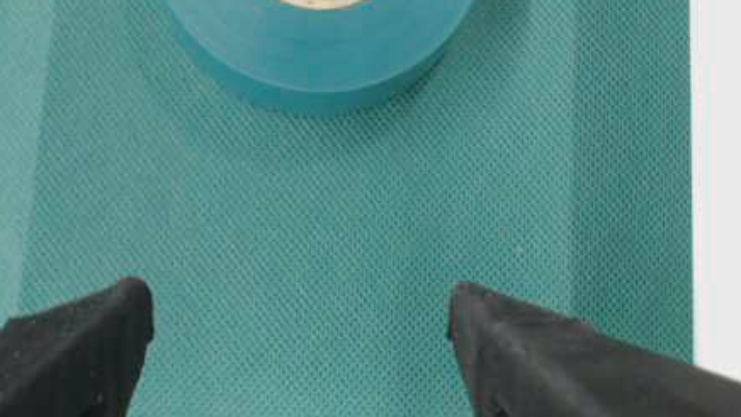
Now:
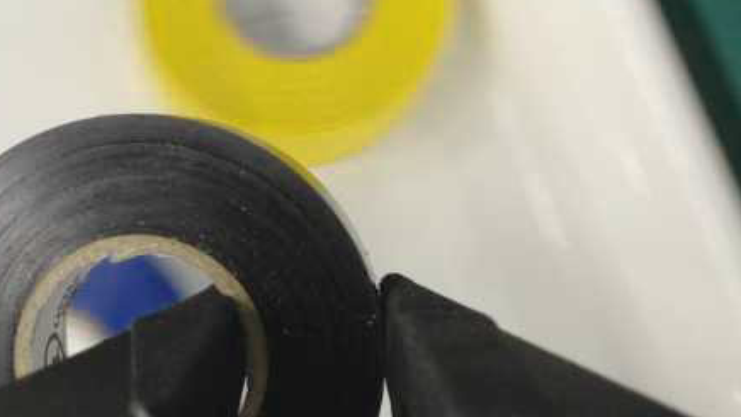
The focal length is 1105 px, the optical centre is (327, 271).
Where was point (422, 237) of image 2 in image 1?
out of view
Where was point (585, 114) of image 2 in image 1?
out of view
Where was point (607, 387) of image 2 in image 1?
on the gripper
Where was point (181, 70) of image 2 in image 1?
out of view
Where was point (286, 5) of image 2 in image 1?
out of view
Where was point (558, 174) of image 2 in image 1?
out of view
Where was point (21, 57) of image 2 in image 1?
out of view
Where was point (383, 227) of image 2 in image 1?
out of view
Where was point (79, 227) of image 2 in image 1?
out of view
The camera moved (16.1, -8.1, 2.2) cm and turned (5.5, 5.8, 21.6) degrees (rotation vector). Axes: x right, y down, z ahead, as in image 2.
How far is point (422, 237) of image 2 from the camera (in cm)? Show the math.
Match in image 1: out of view, so can't triangulate
Depth ≈ 26.3 cm
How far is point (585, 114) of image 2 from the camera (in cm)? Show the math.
Match in image 1: out of view, so can't triangulate
Depth ≈ 25.5 cm
